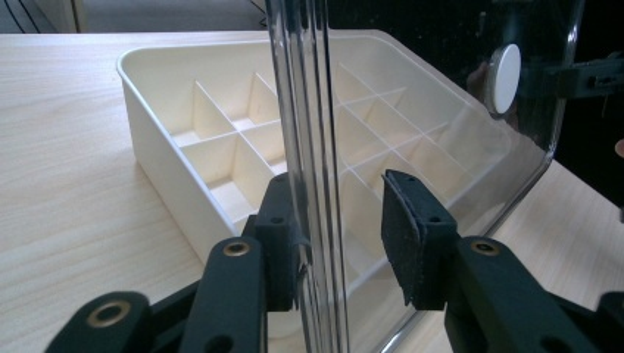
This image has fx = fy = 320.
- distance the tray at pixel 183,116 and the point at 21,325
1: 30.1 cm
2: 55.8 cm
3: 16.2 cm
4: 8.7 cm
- 3
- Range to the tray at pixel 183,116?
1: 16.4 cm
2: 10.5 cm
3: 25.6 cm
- 3
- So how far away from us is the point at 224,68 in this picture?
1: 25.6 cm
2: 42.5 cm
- 1
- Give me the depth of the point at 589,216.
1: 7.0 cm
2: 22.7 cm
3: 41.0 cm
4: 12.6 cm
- 3
